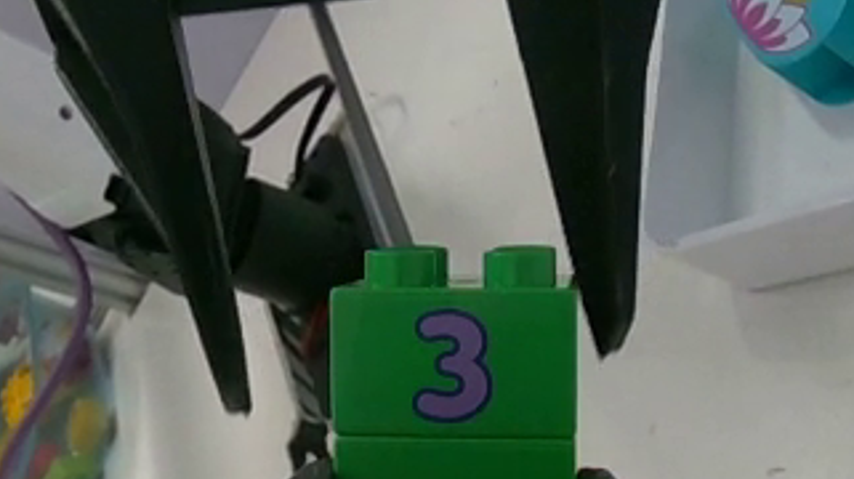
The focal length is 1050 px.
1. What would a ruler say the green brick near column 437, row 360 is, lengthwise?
I'd say 3.1 centimetres.
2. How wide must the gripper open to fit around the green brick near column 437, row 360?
Looks like 1.9 centimetres.
